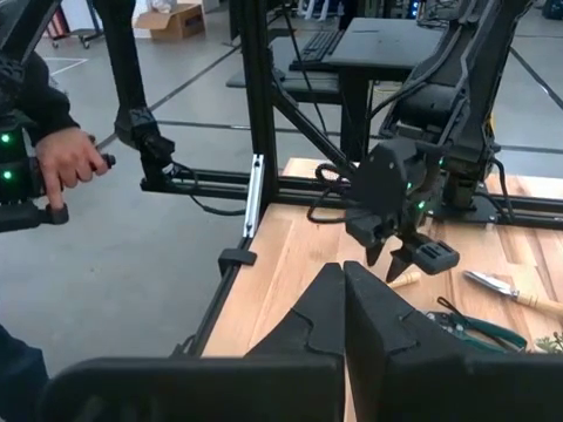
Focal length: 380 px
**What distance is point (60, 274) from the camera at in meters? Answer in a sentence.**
It's roughly 1.87 m from the lens.

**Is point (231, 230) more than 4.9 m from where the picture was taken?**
no

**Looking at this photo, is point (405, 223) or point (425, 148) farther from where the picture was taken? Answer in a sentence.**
Point (405, 223) is further away.

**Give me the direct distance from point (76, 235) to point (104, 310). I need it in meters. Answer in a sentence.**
The distance is about 0.64 m.

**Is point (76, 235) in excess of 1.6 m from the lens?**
yes

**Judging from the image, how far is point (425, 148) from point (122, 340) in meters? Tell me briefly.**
About 1.48 m, straight-line.

